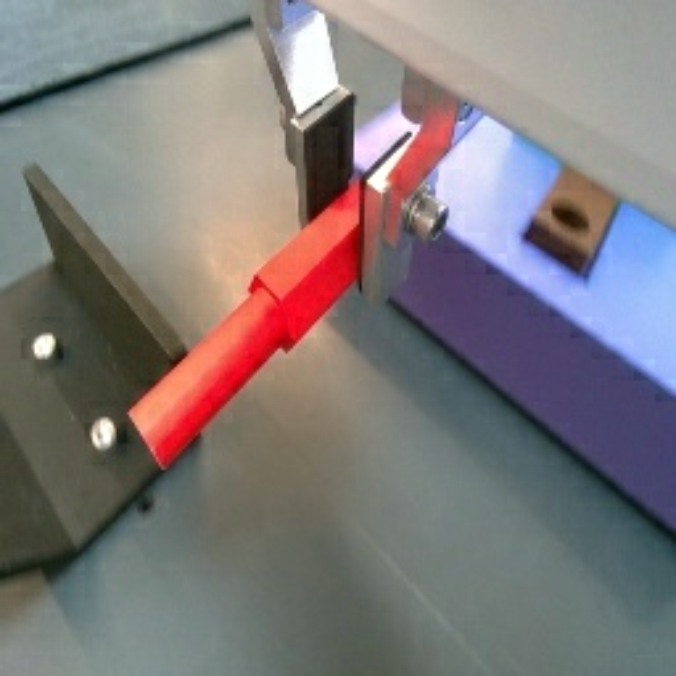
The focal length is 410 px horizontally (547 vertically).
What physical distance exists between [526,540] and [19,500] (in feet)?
0.669

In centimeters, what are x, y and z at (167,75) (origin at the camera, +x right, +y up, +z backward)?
(-14.3, 17.2, -35.8)

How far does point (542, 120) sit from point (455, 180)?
0.165m

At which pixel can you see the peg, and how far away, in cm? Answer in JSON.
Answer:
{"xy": [238, 368], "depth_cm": 12.6}

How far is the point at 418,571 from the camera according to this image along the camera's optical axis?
0.168m

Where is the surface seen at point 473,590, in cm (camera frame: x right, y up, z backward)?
(5.8, -7.7, -16.7)

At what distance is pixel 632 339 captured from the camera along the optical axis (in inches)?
6.79

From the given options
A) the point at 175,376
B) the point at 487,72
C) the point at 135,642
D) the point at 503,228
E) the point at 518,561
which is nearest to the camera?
the point at 487,72

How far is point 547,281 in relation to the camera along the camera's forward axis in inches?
7.33

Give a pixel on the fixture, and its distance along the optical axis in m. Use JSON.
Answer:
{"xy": [77, 400], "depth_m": 0.182}

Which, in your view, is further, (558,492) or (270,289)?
(558,492)

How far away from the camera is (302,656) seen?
148 millimetres

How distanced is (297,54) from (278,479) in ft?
0.413

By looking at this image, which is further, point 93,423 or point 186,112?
point 186,112

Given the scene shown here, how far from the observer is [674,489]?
176mm

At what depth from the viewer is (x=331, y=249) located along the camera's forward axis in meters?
0.134

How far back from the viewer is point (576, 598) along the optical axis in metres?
0.169

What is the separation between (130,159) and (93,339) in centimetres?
13.3

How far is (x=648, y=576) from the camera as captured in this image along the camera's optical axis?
6.98 inches
